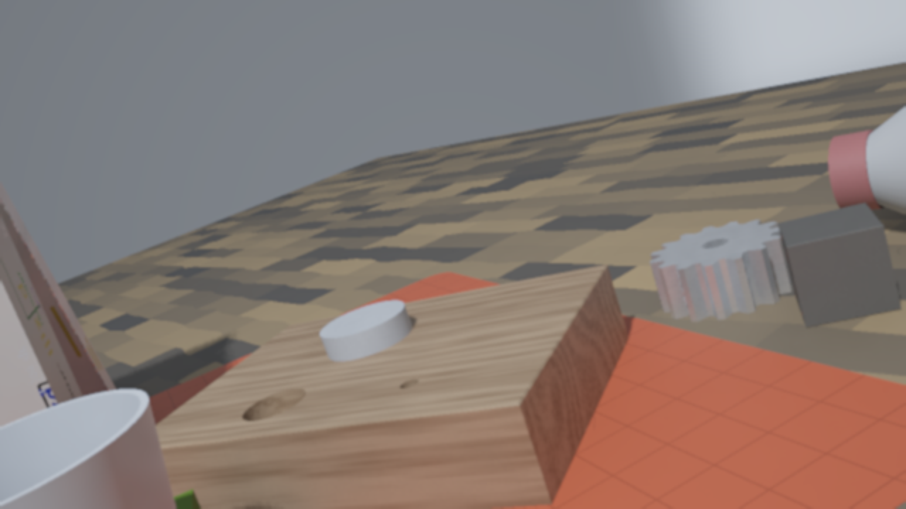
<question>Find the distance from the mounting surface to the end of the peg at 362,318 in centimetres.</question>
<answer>0.9</answer>
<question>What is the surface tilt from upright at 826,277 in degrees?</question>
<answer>0</answer>
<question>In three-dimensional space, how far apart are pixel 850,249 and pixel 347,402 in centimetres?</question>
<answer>15.9</answer>
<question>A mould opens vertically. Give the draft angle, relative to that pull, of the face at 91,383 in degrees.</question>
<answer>26</answer>
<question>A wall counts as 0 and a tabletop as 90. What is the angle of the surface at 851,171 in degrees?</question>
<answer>17</answer>
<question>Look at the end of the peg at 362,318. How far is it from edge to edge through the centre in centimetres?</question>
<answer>3.2</answer>
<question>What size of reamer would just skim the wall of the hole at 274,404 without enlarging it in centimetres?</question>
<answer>2.1</answer>
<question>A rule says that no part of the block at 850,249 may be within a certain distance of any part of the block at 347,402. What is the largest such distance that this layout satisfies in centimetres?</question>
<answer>5.8</answer>
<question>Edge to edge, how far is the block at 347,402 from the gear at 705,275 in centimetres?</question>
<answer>2.0</answer>
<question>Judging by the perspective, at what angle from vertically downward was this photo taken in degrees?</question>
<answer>77</answer>
